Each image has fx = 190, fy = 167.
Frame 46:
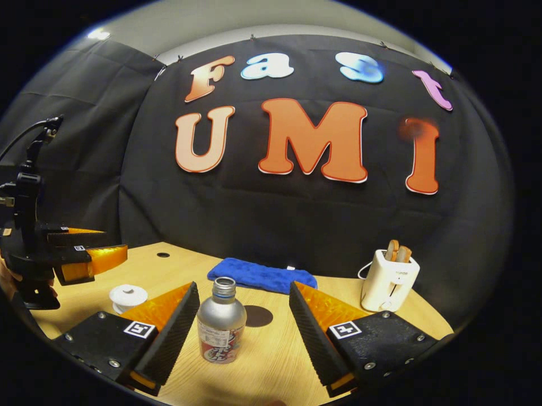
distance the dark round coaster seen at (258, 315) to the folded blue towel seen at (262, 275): 15 cm.
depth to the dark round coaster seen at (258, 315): 28 cm.
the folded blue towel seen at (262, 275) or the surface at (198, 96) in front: The folded blue towel seen at (262, 275).
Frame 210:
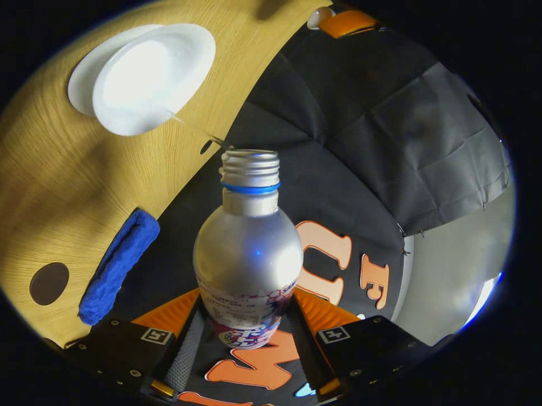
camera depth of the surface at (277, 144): 57 cm.
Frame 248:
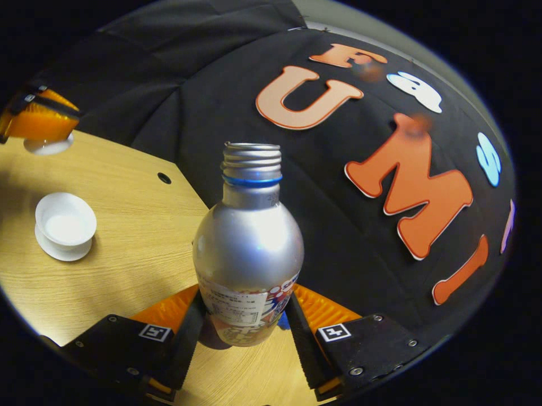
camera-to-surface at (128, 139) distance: 50 cm.
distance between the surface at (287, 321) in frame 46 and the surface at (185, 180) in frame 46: 56 cm.
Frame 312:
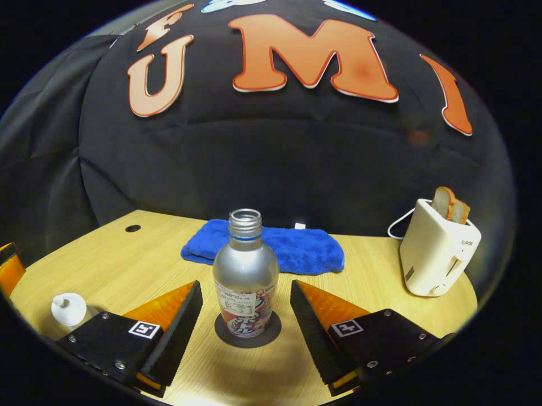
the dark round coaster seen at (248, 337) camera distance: 14 cm.
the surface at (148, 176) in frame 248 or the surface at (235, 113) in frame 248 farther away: The surface at (235, 113) in frame 248.
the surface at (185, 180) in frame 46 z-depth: 56 cm.
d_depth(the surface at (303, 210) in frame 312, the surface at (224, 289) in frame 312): 25 cm.
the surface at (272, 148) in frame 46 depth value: 47 cm.
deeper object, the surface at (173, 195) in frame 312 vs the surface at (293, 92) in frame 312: The surface at (173, 195) in frame 312.
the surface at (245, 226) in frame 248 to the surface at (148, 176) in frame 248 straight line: 42 cm.
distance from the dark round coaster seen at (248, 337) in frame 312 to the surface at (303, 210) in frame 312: 27 cm.
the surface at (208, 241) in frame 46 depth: 56 cm.
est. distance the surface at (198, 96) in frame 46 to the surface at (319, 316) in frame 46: 79 cm.
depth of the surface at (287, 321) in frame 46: 27 cm.
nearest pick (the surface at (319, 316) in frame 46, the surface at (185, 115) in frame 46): The surface at (319, 316) in frame 46.
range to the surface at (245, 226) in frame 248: 7 cm.
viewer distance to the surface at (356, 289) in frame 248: 34 cm.
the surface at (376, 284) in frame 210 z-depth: 59 cm.
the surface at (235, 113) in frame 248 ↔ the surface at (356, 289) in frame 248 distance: 63 cm.
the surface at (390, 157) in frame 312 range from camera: 26 cm.
